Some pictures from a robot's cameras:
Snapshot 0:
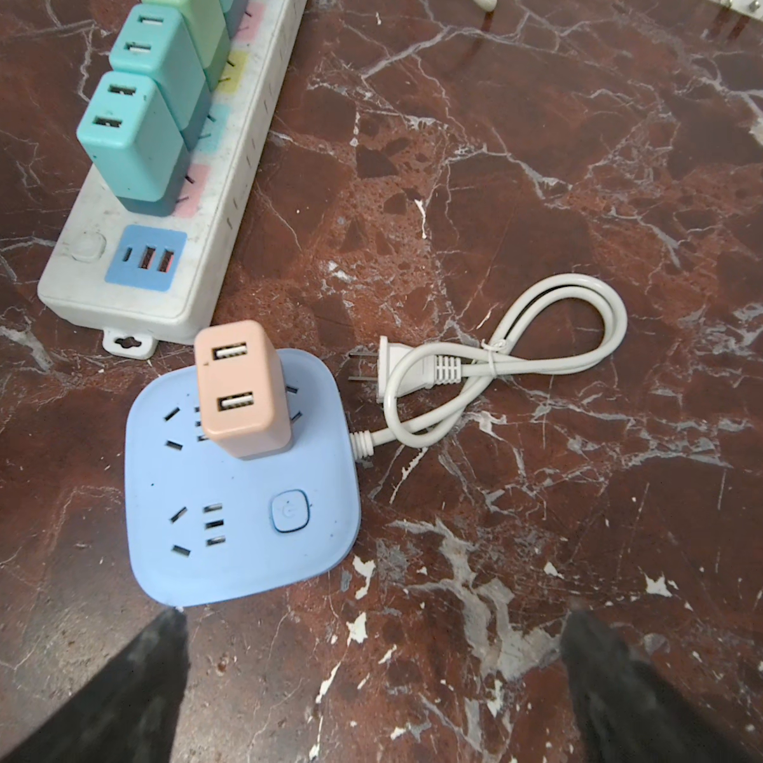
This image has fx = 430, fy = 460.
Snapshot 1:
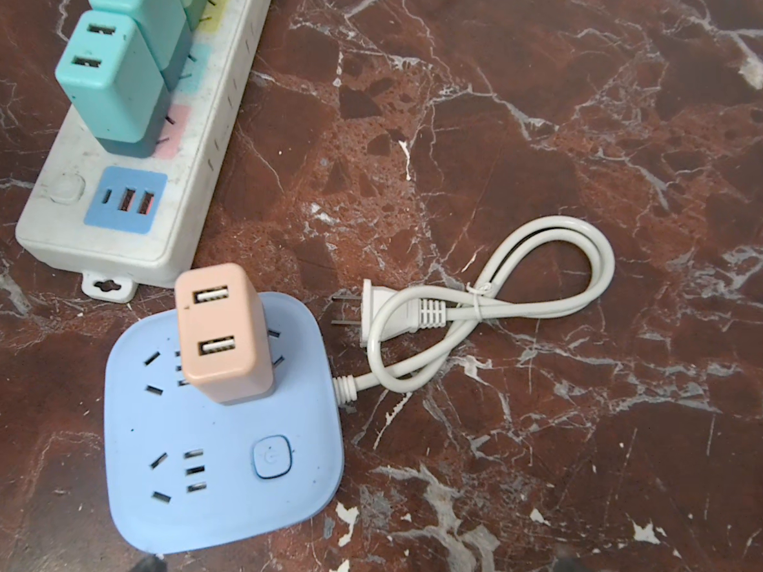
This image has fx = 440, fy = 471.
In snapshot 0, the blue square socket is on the left.
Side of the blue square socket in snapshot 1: left.
